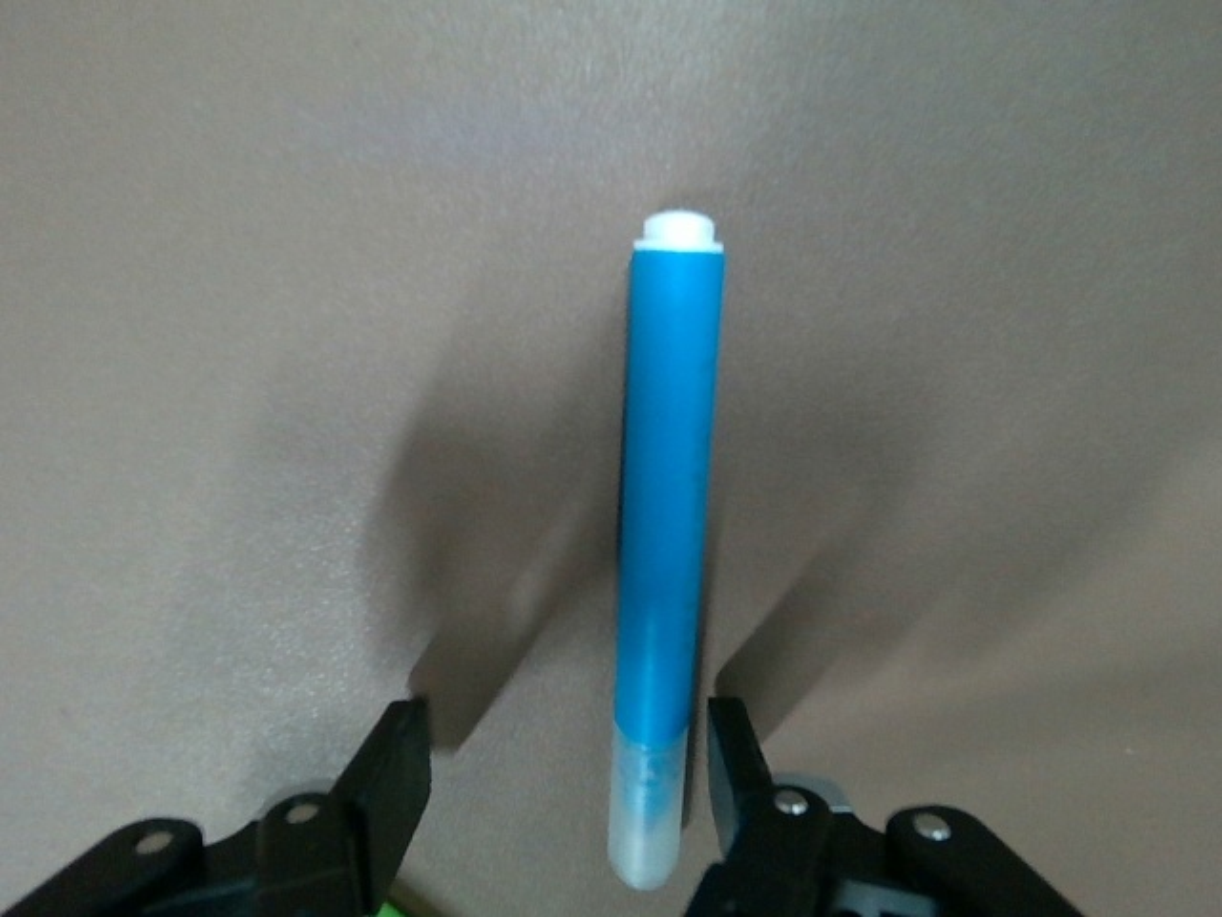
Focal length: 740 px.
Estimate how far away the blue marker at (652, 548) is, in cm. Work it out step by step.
True span ≈ 1.6 cm
Opposite edges: (620, 547), (704, 552)
Apparent span = √((704 − 620)² + (552 − 547)²) = 84 px
Distance from the camera = focal length × true span / apparent span = 740 × 1.6 / 84 = 14.1 cm
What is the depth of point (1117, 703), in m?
0.15
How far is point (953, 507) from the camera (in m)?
0.14
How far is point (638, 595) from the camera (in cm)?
13.8
